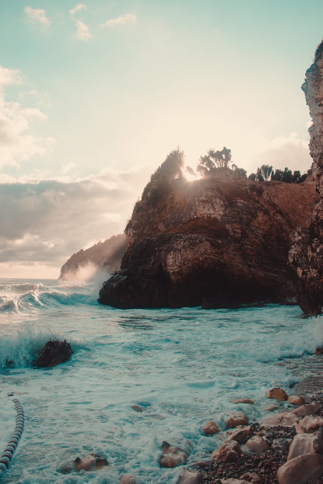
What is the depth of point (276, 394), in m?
4.848
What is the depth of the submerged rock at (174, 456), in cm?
335.2
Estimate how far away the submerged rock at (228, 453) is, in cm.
327.0
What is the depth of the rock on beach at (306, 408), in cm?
418.4
